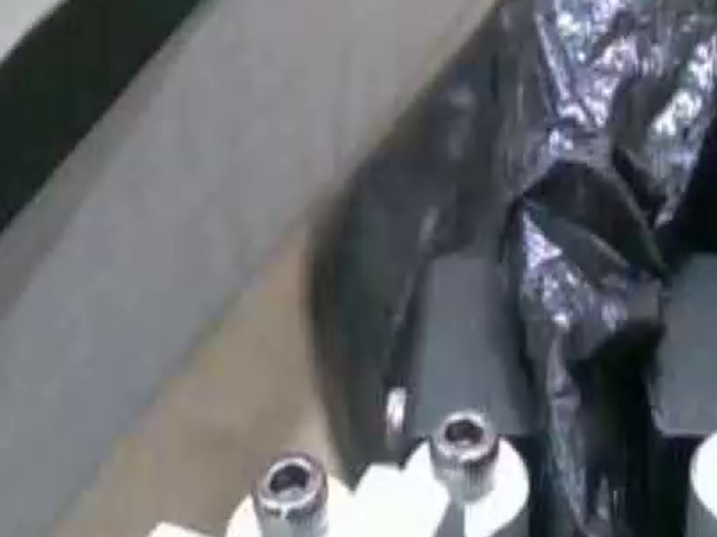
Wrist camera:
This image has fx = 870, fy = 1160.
Query: Depth comparison between pixel column 63, row 356 and pixel column 255, row 134: which is farther?
Result: pixel column 255, row 134
Query: camera to pixel column 451, row 315 distance pls
(Unit: inches) Leave out the unit.
Result: 4.8
Query: How far is pixel column 417, row 434 from me, looking through this camera? (Unit: inches) Leave out the unit.
Result: 4.2
Query: How far off is pixel column 63, row 356 from pixel column 203, row 187? (Unit: inches) Leave out the unit.
Result: 3.8
Query: Where along the depth axis is pixel column 499, row 386, counting from the camera? (Unit: inches) Leave out the unit.
Result: 4.4
